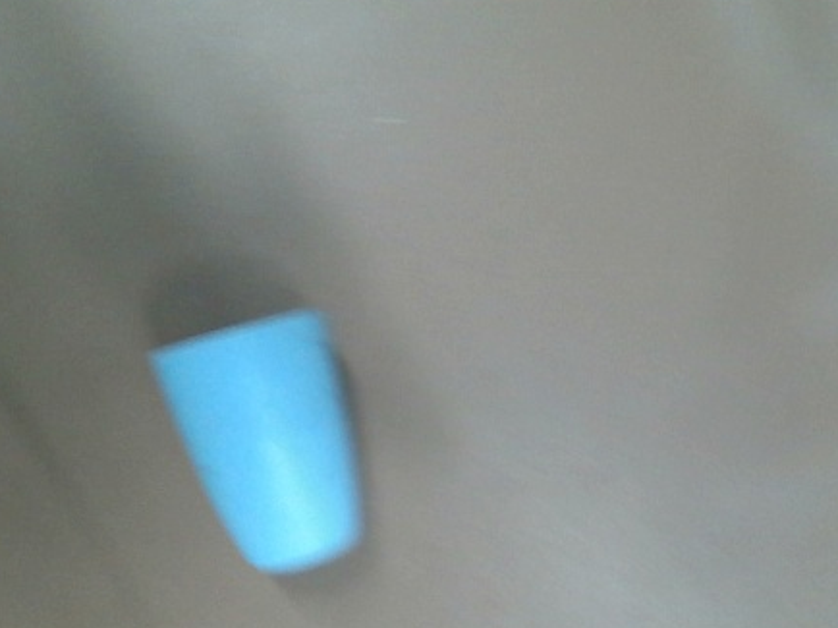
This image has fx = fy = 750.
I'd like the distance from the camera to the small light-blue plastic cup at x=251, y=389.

About 12.3 inches

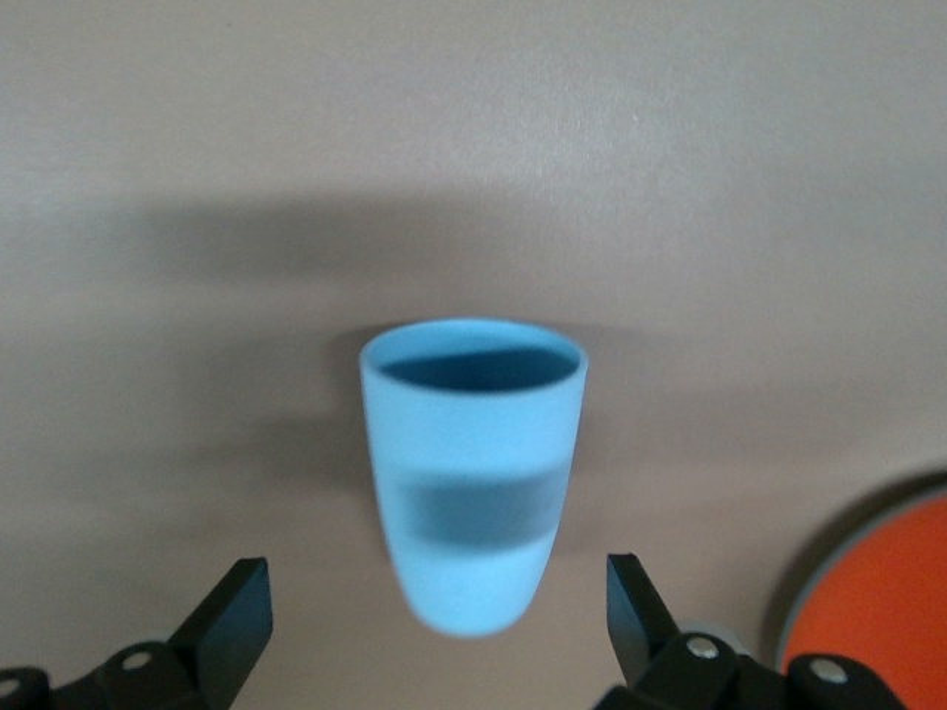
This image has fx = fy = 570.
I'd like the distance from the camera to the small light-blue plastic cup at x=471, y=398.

About 7.2 inches

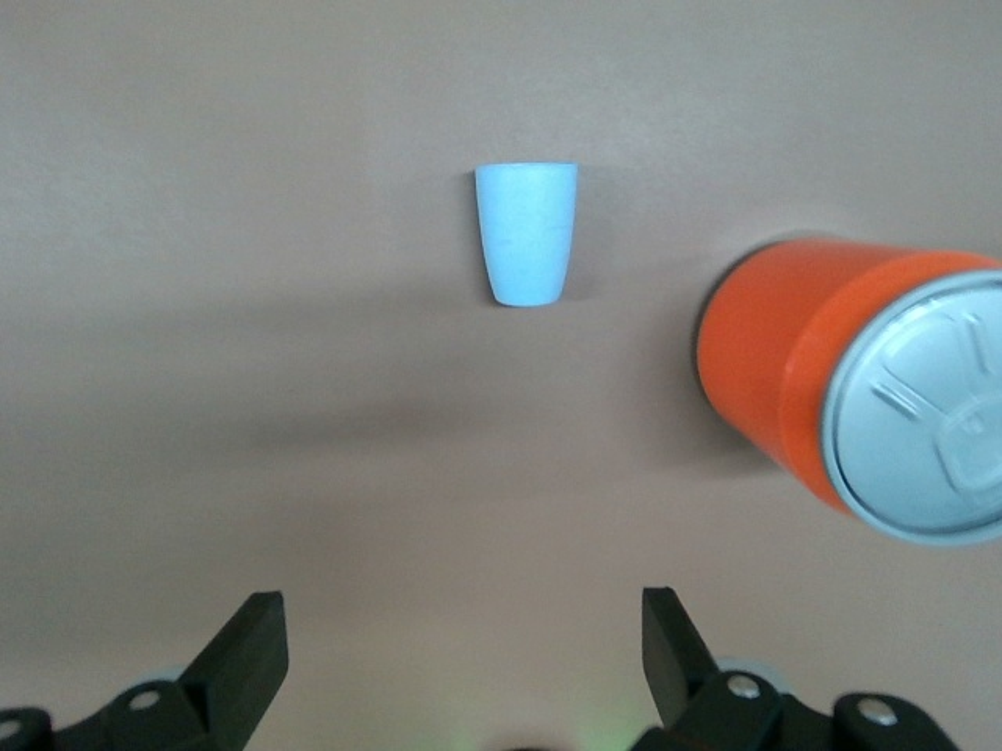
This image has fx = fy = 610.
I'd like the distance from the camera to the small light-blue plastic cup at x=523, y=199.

About 16.8 inches

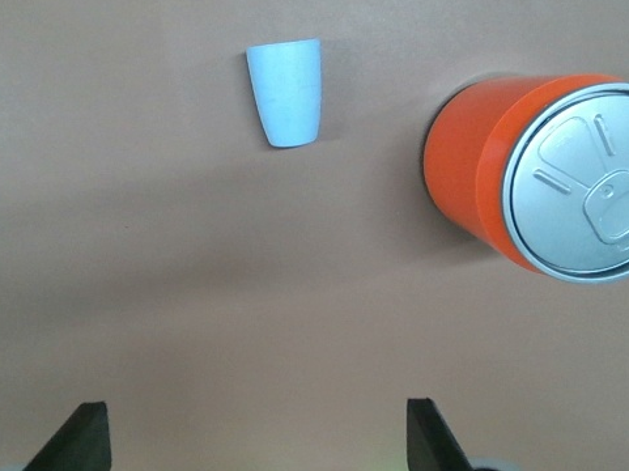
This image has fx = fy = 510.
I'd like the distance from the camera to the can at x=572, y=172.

About 15.6 inches

